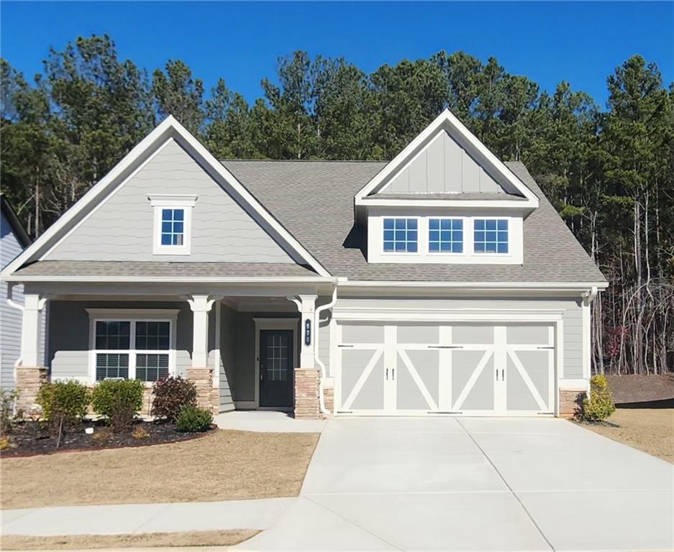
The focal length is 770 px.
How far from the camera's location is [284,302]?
20.0 metres

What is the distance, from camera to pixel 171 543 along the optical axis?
7.99 metres

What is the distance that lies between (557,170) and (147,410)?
28907mm

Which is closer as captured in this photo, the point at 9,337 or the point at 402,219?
the point at 402,219

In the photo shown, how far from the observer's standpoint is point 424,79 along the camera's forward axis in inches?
1757

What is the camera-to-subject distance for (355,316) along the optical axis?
61.8 ft

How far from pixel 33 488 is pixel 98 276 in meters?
7.28

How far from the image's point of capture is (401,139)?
43625 millimetres

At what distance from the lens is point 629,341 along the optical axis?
3828cm

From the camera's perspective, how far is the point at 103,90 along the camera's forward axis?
44.2 m

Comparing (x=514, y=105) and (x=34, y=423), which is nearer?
(x=34, y=423)

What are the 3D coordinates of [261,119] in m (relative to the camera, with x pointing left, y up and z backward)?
(4.04, 8.36, -41.16)

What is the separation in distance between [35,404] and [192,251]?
15.9 feet

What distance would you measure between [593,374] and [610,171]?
33.0 ft

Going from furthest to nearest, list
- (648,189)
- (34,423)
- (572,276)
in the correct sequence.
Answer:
(648,189), (572,276), (34,423)

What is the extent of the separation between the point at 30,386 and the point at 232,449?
252 inches

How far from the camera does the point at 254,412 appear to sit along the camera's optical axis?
19219mm

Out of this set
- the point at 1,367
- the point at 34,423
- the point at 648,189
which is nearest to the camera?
the point at 34,423

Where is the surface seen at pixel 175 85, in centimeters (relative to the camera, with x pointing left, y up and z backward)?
(1010, 1191, -4803)

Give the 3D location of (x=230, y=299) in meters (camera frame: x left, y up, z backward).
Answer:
(2.62, -0.57, -18.92)

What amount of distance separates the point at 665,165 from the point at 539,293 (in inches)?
897

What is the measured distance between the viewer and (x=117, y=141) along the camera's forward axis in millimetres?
40938
